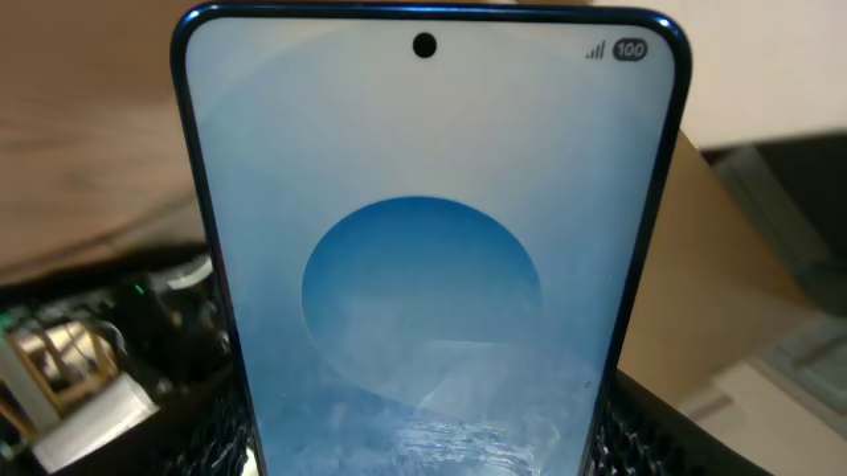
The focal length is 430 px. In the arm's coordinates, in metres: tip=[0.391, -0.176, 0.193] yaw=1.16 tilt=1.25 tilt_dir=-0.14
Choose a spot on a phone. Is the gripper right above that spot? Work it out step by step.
Phone: at (430, 143)
Going straight down, the gripper lands at: (422, 390)
Offset right in the picture ≈ 0.031 m
Offset up in the picture ≈ 0.026 m
Picture right, in the arm's axes = (cos(yaw), sin(yaw)) = (cos(1.16), sin(1.16)) = (0.399, 0.917)
Picture up, in the arm's axes = (-sin(yaw), cos(yaw)) = (-0.917, 0.399)
Move = offset right · picture right + offset up · picture up = 0.031 · (0.399, 0.917) + 0.026 · (-0.917, 0.399) = (-0.011, 0.039) m
Goal = tip + move = (0.391, -0.176) + (-0.011, 0.039) = (0.380, -0.137) m
Distance to move = √((-0.011)² + 0.039²) = 0.041 m
Lined up (within 0.02 m)? 0.041 ≥ 0.02, so no
